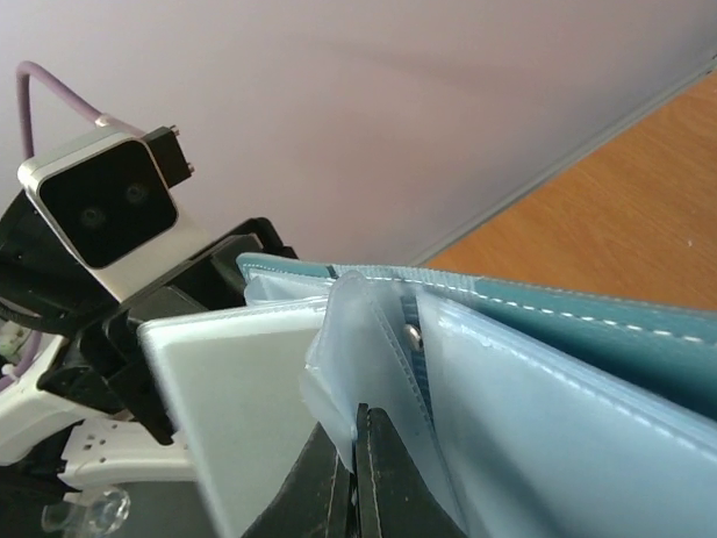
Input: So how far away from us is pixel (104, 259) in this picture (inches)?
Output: Somewhere near 6.9 inches.
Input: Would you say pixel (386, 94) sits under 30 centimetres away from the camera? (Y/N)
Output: N
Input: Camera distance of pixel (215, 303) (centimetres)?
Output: 20.0 centimetres.
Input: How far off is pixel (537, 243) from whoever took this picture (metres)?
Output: The camera is 0.598 metres from pixel (537, 243).
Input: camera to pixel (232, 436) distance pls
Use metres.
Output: About 0.113 metres from the camera.
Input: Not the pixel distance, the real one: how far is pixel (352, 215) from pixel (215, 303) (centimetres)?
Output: Somewhere around 50.3 centimetres.
